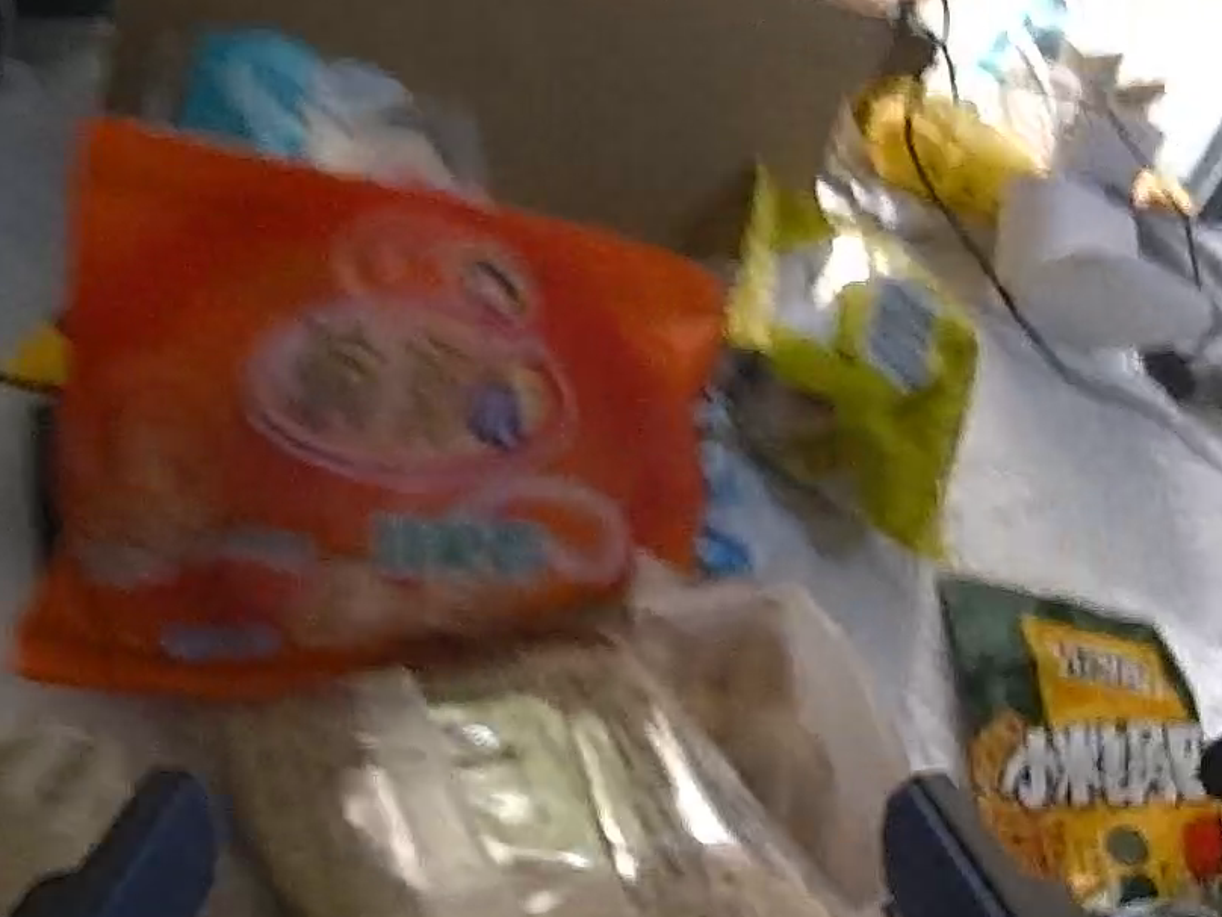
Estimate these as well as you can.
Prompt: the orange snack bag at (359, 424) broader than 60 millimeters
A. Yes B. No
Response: A

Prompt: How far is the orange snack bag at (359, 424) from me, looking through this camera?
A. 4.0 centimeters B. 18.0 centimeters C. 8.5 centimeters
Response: B

